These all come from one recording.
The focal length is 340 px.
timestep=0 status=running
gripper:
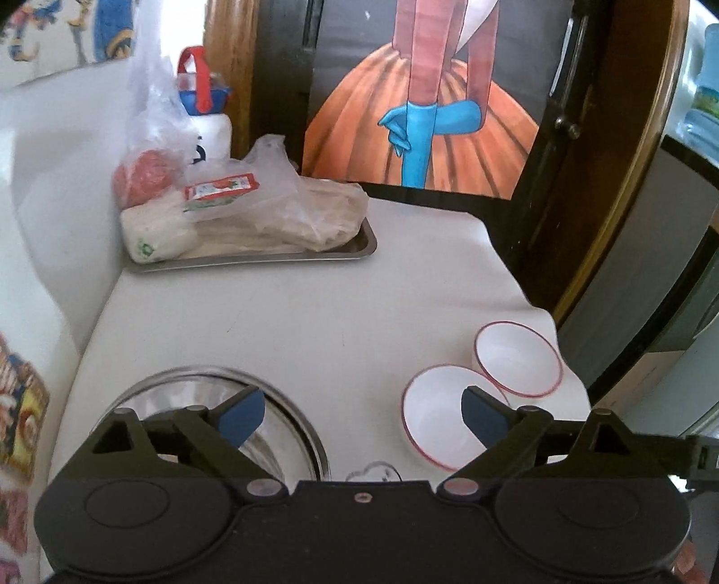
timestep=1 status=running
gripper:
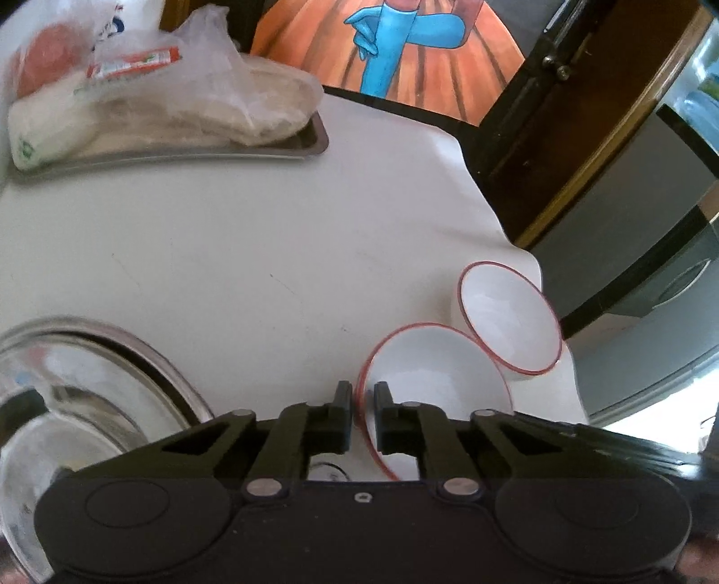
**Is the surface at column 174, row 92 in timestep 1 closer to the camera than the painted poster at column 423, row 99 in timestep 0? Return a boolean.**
true

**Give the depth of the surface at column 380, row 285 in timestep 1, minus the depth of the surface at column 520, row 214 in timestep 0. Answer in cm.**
-71.0

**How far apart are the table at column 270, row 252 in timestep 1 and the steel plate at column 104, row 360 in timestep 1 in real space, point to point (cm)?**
12.5

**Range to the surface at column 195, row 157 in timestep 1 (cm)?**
22.9

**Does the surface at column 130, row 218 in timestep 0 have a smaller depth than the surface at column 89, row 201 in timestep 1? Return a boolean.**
false

